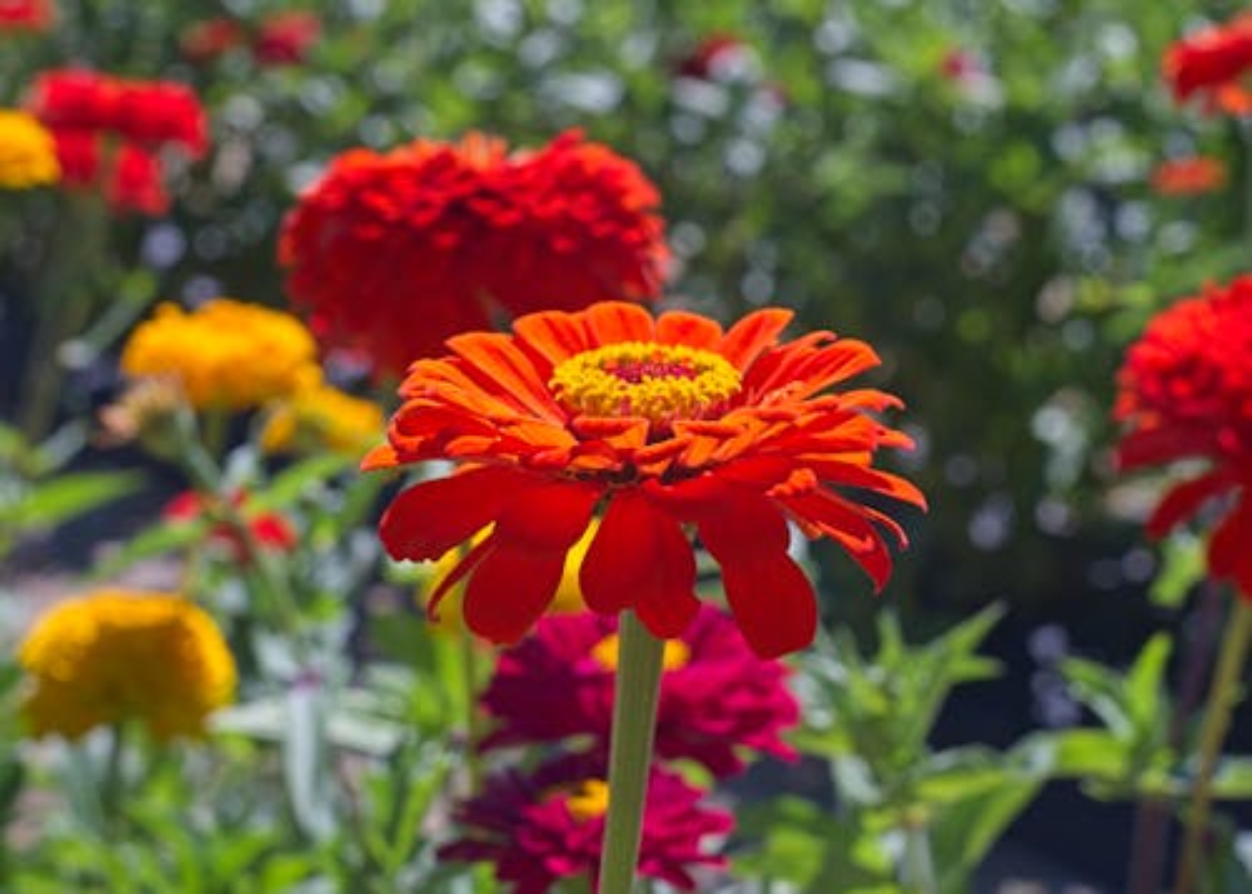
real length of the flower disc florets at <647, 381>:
3 cm
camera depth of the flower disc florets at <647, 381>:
53 cm
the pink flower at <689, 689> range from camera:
62 cm
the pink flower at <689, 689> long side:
6 cm
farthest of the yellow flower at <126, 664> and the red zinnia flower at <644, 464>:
the yellow flower
